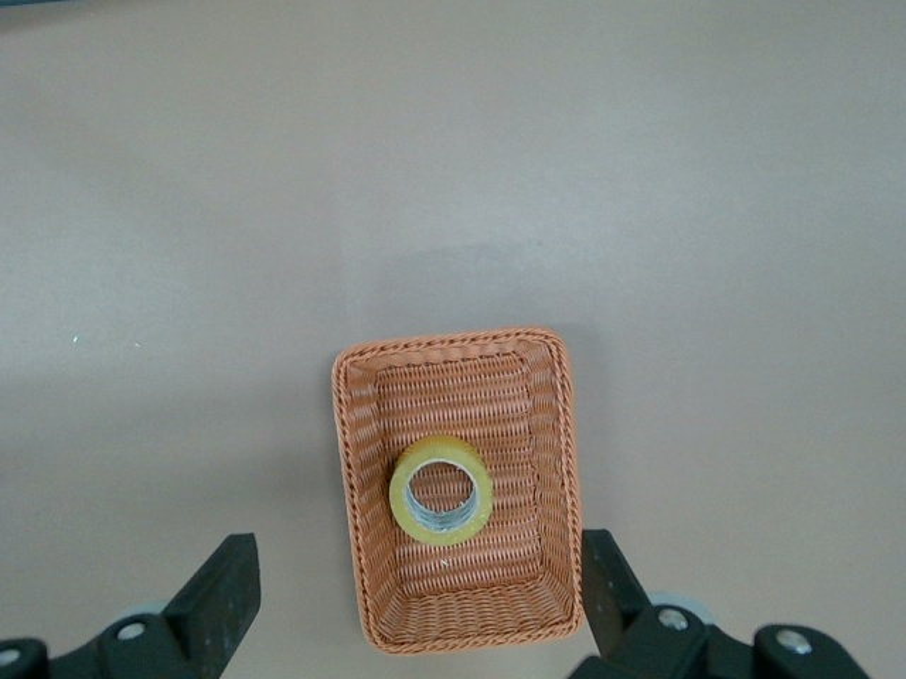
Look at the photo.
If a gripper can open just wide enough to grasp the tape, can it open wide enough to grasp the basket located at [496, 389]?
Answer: No.
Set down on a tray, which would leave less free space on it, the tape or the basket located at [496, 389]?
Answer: The basket.
